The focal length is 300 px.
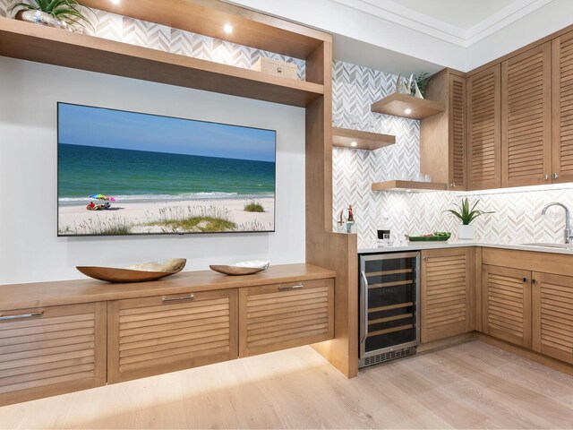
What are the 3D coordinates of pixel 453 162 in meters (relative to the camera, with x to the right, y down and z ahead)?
(1.73, -0.54, 3.11)

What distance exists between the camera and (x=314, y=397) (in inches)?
77.1

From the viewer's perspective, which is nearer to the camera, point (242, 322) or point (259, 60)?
point (242, 322)

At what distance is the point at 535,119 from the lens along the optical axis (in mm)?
2627

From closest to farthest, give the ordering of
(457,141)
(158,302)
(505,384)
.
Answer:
(158,302), (505,384), (457,141)

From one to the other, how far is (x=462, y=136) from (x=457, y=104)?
34 centimetres

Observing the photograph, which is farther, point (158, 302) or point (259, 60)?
point (259, 60)

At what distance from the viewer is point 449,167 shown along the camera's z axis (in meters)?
3.07

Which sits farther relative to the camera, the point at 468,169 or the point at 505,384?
the point at 468,169

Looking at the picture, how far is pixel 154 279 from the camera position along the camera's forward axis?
1.95 m

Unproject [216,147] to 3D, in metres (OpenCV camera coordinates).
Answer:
(-0.56, -0.53, 2.37)

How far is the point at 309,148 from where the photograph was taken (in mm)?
2682

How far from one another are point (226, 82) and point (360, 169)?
1.52 meters

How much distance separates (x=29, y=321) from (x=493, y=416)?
2.59 meters

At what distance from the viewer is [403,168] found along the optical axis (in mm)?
3275

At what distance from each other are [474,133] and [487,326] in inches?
75.4

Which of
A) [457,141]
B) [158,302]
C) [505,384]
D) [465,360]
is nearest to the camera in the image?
[158,302]

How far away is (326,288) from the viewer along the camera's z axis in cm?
225

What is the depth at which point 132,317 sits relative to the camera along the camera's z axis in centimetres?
170

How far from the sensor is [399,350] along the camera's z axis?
2.48 metres

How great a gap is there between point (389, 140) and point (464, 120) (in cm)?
107

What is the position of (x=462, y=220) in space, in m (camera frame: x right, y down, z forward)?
(1.90, 0.06, 3.24)

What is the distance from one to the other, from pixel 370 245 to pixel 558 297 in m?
1.41
